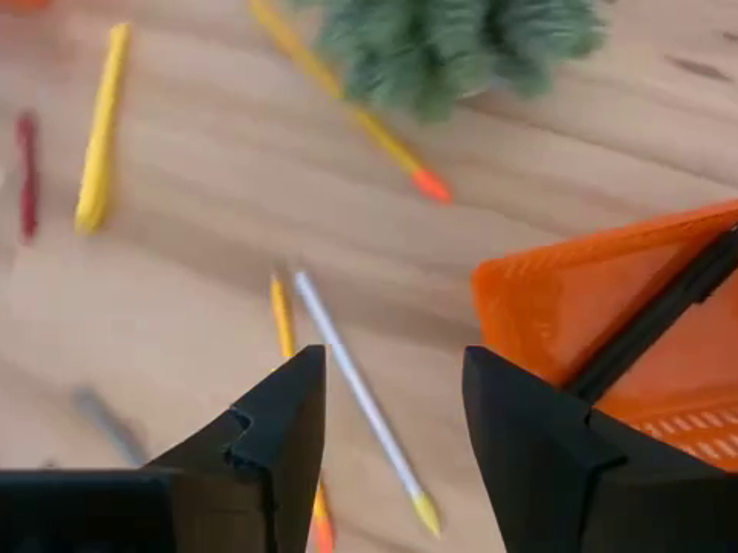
Panning which way, right or left, would bring the yellow pencil near (x=96, y=183) through the centre of the view before it exits?
a. right
b. left
Answer: b
Suppose the whitish pencil near (x=303, y=283) stays put and the yellow pencil near (x=96, y=183) is blown toward it. Would the yellow pencil near (x=96, y=183) drift to the right in the photo?
a. no
b. yes
Answer: b
